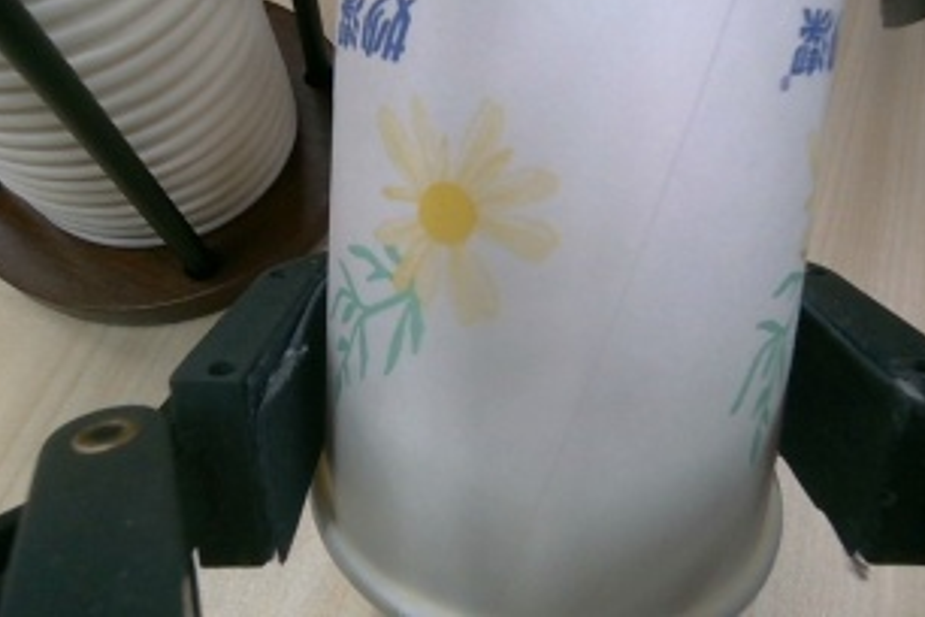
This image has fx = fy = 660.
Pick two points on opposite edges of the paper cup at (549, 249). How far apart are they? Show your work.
True size ≈ 4.5 cm
Edges: (331, 240), (802, 260)
Apparent size = sqrt((802 - 331)^2 + (260 - 240)^2) = 471 px
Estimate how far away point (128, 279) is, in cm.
15.9
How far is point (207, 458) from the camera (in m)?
0.07
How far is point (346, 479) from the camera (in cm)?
6.9
